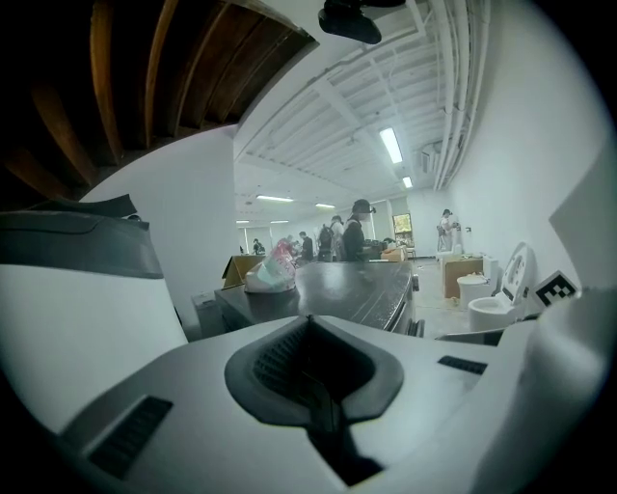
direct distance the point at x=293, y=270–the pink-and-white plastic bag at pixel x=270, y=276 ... 0.09 metres
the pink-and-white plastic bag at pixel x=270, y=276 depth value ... 0.41 metres
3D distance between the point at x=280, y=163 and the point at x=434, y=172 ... 3.61 metres
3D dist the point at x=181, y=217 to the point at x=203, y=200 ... 0.28 metres
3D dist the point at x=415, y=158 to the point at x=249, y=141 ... 3.06 metres
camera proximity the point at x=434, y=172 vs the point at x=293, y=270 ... the point at x=293, y=270
